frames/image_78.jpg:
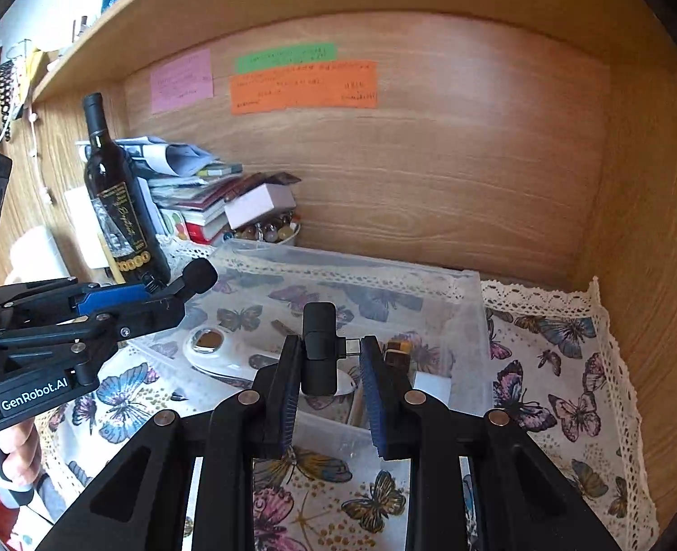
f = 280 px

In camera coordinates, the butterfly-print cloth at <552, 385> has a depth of 19.3 centimetres.
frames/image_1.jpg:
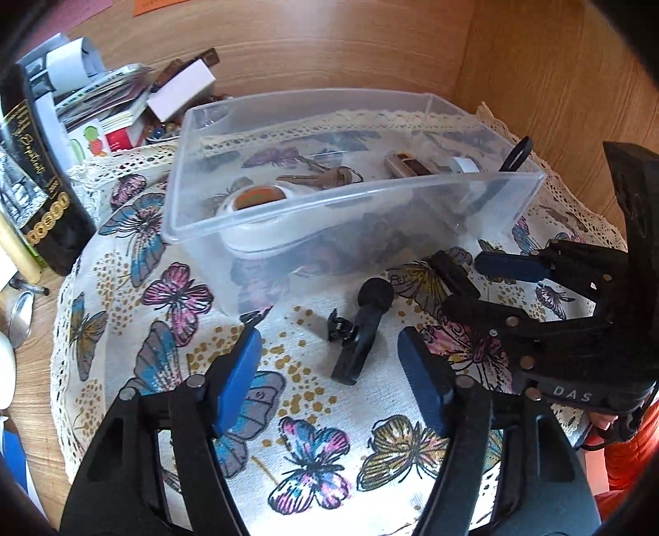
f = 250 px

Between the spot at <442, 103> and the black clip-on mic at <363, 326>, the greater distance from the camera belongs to the spot at <442, 103>.
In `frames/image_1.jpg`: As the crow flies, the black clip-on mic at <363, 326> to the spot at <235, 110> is 19.7 centimetres.
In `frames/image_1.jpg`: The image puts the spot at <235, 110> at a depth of 17.6 centimetres.
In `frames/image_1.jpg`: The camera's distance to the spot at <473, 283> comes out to 16.0 centimetres.
